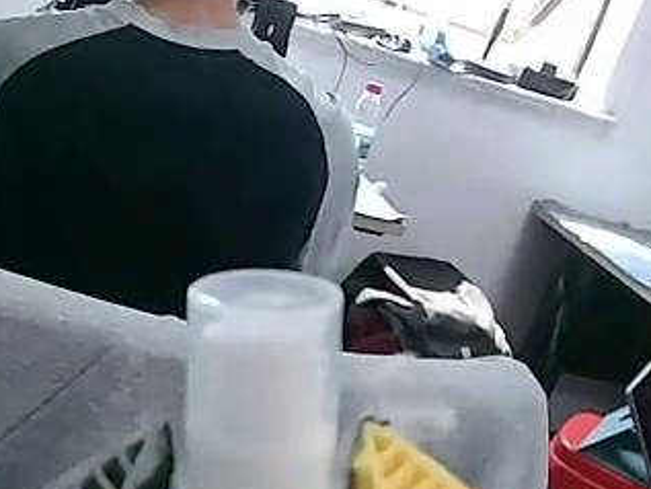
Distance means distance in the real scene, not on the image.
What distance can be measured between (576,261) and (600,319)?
0.142m

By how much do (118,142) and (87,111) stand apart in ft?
0.124

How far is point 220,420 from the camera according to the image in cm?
11.2

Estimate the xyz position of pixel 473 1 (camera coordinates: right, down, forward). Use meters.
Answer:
(0.353, -0.585, 2.281)

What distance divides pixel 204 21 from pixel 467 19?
154.8 cm

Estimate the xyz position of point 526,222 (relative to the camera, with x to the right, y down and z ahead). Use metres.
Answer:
(0.521, -0.056, 2.462)

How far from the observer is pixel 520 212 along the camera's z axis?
245.0 cm

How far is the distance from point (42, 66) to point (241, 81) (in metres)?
0.176

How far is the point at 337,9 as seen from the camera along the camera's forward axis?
87.36 inches

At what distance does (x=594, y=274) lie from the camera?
214.9 cm

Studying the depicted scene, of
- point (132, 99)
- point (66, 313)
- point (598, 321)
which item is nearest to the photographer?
point (66, 313)

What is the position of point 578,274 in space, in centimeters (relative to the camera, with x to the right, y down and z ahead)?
(57.7, 6.9, 218.2)

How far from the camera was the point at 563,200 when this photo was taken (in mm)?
2459

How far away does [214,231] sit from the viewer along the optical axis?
84.4 cm

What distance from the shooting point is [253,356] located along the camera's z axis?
0.110 m

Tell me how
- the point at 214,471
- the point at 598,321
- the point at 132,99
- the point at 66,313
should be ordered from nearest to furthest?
the point at 214,471 → the point at 66,313 → the point at 132,99 → the point at 598,321

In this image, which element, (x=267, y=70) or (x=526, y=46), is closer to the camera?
(x=267, y=70)

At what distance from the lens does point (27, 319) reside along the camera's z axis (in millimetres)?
494

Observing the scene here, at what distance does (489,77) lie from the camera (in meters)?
2.323

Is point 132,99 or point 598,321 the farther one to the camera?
point 598,321

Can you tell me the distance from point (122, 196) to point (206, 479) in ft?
2.377

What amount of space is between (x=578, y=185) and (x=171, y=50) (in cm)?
181.9
